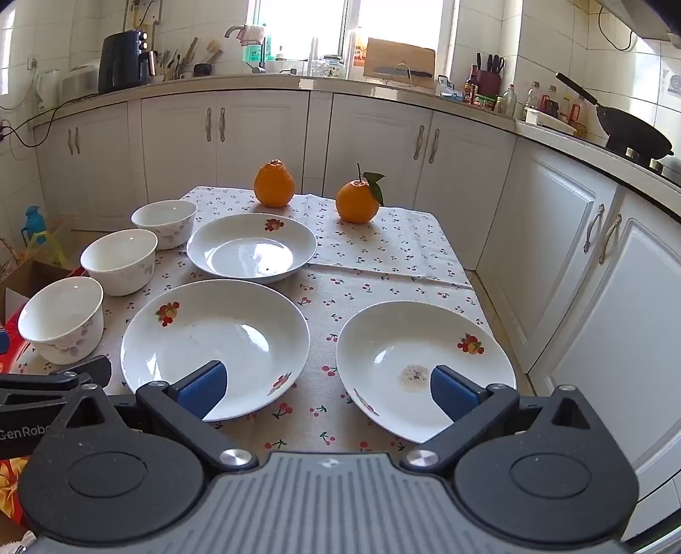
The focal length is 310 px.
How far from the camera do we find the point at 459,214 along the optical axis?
49.23 inches

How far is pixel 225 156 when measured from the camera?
1167 millimetres

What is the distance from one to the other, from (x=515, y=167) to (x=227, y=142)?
45.76 inches

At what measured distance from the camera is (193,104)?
3.373 feet

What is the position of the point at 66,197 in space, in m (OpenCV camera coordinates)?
(-1.482, -0.533, 1.267)

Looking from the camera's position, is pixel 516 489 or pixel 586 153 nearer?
pixel 516 489

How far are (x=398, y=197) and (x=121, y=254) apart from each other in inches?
42.77

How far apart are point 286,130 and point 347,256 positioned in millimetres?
860

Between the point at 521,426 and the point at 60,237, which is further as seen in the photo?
the point at 60,237

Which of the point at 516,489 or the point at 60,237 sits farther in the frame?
the point at 60,237

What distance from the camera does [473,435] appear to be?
62 millimetres

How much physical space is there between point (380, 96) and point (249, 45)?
0.863m

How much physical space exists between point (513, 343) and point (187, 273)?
3.490ft

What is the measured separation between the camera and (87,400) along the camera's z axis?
63 millimetres

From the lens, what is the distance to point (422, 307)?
13.72 inches

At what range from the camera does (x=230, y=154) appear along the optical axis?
1163 mm

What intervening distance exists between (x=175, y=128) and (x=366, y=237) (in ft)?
3.511

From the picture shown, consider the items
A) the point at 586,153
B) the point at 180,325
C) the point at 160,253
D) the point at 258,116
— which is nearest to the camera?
the point at 180,325

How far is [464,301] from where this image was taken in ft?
1.390

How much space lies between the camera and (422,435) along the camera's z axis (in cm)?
23.7

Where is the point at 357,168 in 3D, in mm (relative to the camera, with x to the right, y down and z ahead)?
(108, -489, 1178)

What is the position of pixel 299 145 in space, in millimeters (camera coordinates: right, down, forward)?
(-118, -569, 1137)

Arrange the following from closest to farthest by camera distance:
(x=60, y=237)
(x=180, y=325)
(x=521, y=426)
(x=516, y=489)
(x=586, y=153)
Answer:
(x=516, y=489) → (x=521, y=426) → (x=180, y=325) → (x=586, y=153) → (x=60, y=237)
